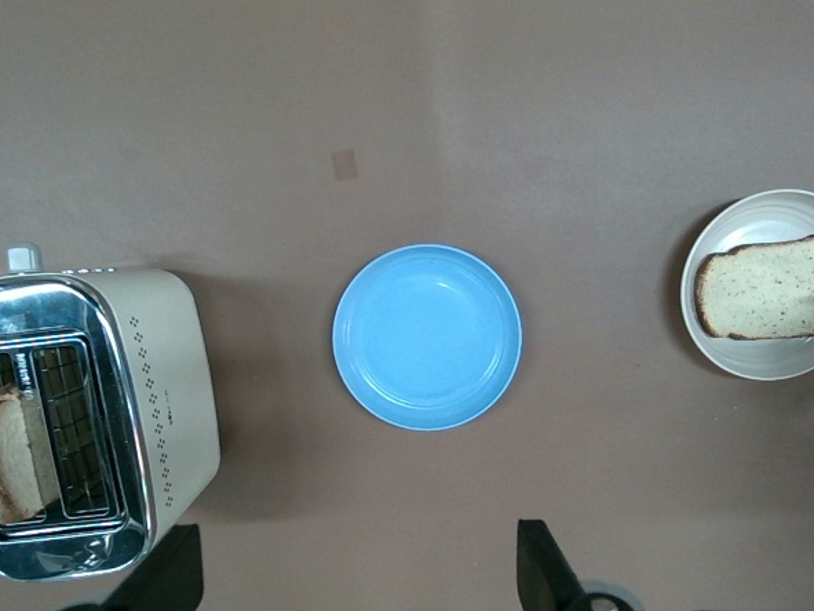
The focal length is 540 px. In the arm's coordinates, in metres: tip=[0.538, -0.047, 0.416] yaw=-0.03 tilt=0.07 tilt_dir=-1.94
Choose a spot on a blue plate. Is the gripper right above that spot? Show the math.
Blue plate: at (427, 338)
Spot straight below the gripper: (396, 328)
Error right in the image ≈ 0.032 m
Error up in the image ≈ -0.012 m
Image right, in the arm's axes = (cos(yaw), sin(yaw)) = (cos(-0.03), sin(-0.03)) = (1.000, -0.030)
Image up, in the arm's axes = (-sin(yaw), cos(yaw)) = (0.030, 1.000)
Move = error right × image right + error up × image up = 0.032 × (1.000, -0.030) + (-0.012) × (0.030, 1.000) = (0.032, -0.013) m
New position = tip + move = (0.538, -0.047) + (0.032, -0.013) = (0.570, -0.060) m
Distance to move = √(0.032² + (-0.013)²) = 0.035 m
Lined up (within 0.02 m)? 0.035 ≥ 0.02, so no
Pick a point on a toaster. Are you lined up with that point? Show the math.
Toaster: at (159, 395)
Spot straight below the gripper: (396, 328)
Error right in the image ≈ -0.203 m
Error up in the image ≈ -0.035 m
Image right, in the arm's axes = (cos(yaw), sin(yaw)) = (cos(-0.03), sin(-0.03)) = (1.000, -0.030)
Image up, in the arm's axes = (-sin(yaw), cos(yaw)) = (0.030, 1.000)
Move = error right × image right + error up × image up = -0.203 × (1.000, -0.030) + (-0.035) × (0.030, 1.000) = (-0.204, -0.029) m
New position = tip + move = (0.538, -0.047) + (-0.204, -0.029) = (0.334, -0.076) m
Distance to move = √((-0.204)² + (-0.029)²) = 0.206 m
Lined up (within 0.02 m)? 0.206 ≥ 0.02, so no
